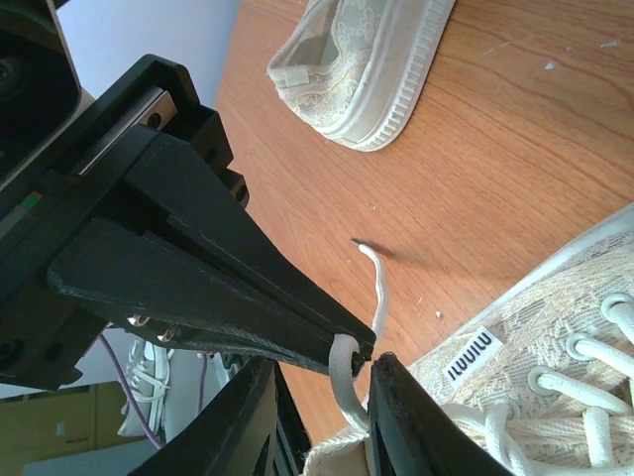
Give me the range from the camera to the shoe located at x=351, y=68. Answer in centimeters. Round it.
~23 centimeters.
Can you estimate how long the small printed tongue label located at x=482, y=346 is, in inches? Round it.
~1 inch.
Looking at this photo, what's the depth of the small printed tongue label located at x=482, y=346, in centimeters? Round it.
~14 centimeters.
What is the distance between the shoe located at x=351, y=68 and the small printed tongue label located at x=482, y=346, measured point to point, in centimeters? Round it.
~17 centimeters.
